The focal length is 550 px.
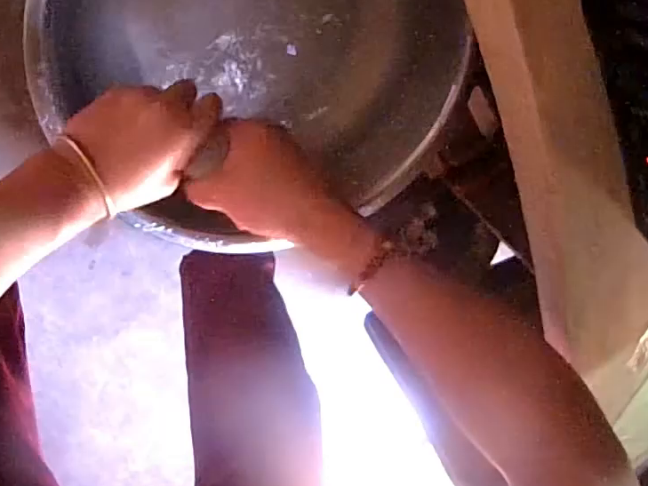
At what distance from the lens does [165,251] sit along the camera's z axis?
3.420 ft

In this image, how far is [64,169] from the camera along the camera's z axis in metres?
0.284

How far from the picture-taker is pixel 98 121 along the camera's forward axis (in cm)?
30.9

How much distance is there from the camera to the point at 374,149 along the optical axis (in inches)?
20.09

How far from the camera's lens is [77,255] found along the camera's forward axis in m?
0.990

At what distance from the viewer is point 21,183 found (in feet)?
0.854
